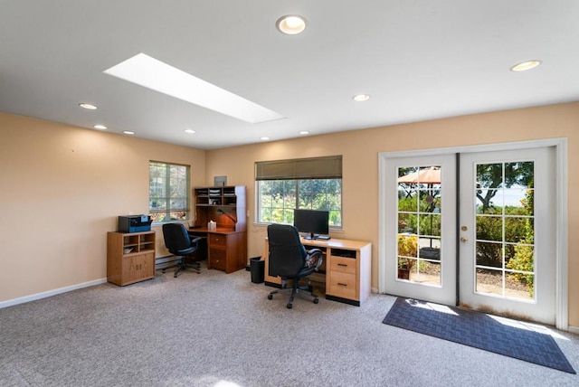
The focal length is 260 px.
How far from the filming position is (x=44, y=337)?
258 cm

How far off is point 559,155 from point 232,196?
4649mm

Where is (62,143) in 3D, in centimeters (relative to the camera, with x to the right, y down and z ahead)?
(-330, -73, 377)

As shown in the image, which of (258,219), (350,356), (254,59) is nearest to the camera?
(254,59)

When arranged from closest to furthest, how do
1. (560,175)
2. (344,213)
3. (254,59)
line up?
1. (254,59)
2. (560,175)
3. (344,213)

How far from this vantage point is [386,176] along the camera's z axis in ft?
12.3

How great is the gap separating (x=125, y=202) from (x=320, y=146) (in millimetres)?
3504

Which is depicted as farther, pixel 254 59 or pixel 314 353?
pixel 314 353

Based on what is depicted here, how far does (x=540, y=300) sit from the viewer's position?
2.88 meters

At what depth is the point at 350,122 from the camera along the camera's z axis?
3.60m

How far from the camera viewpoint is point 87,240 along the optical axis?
402 centimetres

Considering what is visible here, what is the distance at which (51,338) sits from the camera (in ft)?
8.41

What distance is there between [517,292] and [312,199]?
9.51 feet

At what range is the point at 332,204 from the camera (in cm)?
427

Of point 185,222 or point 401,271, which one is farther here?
point 185,222

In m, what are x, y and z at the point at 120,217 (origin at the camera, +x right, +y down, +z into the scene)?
(-2.80, 0.40, 4.30)

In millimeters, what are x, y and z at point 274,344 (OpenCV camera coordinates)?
(-143, 1450, 2479)

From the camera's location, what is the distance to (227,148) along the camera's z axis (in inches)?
218

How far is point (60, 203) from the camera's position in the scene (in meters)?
3.74

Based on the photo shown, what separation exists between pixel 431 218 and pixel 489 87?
67.8 inches

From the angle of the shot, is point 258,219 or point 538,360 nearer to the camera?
point 538,360

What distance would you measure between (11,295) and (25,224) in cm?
90

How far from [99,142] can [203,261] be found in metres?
2.90
